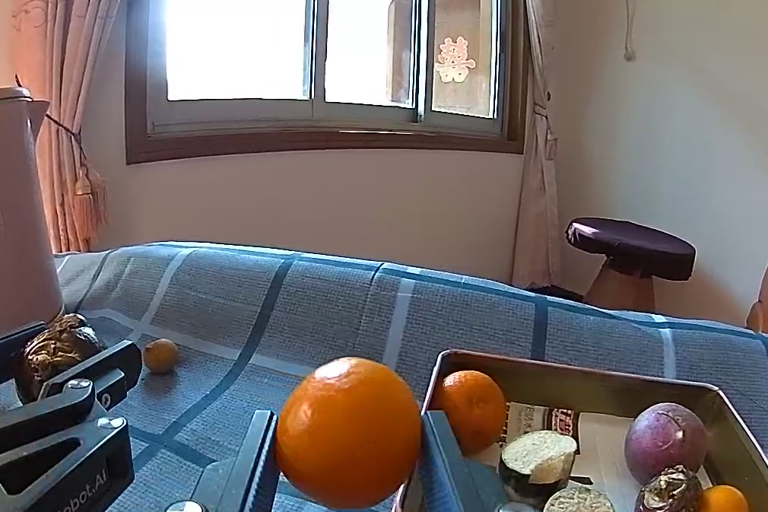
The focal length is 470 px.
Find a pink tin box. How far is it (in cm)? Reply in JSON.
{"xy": [599, 402], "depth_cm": 26.7}
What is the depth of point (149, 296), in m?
0.391
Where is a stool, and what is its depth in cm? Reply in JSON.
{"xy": [637, 251], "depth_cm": 157.8}
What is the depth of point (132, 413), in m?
0.280
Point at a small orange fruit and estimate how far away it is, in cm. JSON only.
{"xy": [346, 443], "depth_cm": 10.2}
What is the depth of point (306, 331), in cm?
35.2
